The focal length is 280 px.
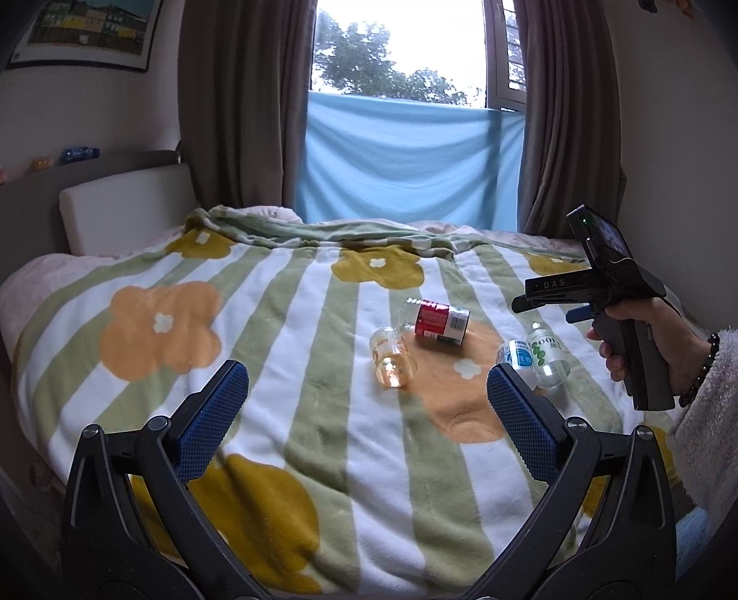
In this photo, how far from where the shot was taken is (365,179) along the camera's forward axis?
48.77 inches

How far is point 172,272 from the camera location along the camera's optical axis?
1.861 ft

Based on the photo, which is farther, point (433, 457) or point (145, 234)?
point (145, 234)

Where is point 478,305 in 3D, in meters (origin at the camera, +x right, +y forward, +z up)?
(0.249, 0.612, -0.049)

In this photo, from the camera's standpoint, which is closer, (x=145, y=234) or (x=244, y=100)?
(x=145, y=234)

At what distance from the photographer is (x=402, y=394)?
0.381 meters

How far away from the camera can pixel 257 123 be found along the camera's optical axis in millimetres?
915

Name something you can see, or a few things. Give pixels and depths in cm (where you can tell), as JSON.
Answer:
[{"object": "white headboard cushion", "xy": [124, 207]}, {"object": "blue cloth", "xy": [406, 161], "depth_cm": 120.5}]

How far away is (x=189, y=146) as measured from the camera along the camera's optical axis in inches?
37.55

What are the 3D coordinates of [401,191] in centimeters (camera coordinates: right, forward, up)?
(15.1, 125.9, 42.5)

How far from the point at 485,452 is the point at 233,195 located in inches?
47.53

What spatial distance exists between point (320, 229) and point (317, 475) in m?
0.767

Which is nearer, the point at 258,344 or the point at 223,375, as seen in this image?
the point at 223,375

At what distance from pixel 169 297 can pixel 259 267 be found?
25.9 centimetres

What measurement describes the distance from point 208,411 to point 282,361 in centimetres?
37.3

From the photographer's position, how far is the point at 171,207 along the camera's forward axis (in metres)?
0.876

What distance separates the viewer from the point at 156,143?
0.847 meters

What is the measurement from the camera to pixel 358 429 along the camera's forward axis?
31.8 cm
